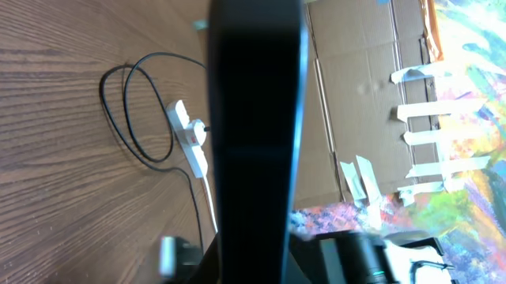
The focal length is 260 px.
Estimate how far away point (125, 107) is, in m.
0.412
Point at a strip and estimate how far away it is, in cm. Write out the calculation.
Pixel: (461, 106)
Edges: (397, 114), (482, 105)
Size in pixels = sqrt((482 - 397)**2 + (114 - 105)**2) = 85 px
Physical size ~ 33.2 cm
Depth = focal length * physical size / size in pixels = 260 * 33.2 / 85 = 101.6 cm
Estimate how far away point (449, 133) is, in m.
1.033
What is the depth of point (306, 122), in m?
1.065
